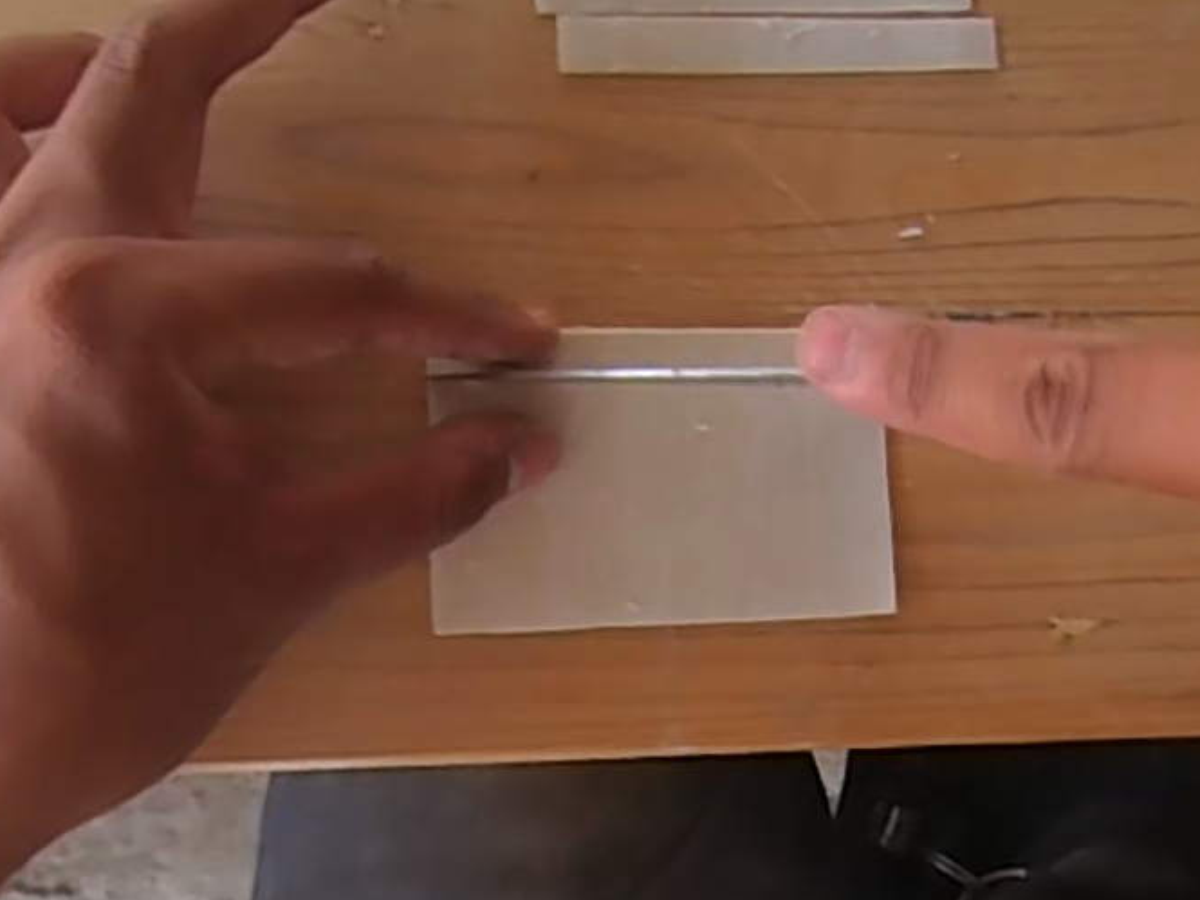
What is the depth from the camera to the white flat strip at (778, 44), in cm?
26.5
